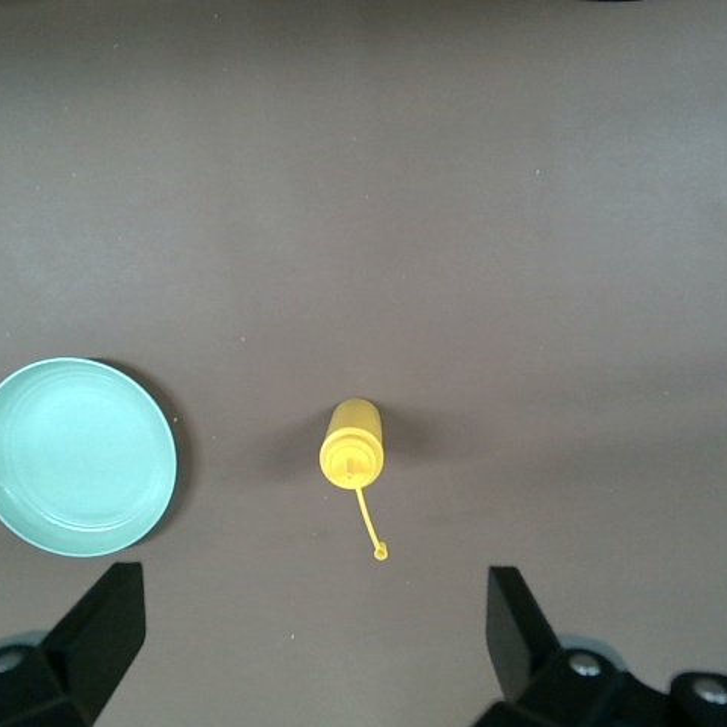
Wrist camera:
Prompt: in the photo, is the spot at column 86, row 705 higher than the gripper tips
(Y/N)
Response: N.

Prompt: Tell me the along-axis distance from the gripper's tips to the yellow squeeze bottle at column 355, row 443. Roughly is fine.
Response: The yellow squeeze bottle at column 355, row 443: 10 in.

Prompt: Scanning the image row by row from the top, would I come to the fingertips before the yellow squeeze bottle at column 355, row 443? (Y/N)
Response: N.

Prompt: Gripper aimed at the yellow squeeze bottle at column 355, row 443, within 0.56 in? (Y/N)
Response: N

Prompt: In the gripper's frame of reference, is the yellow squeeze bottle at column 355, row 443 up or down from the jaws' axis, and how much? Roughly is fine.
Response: It's 1 in down in the gripper's frame.

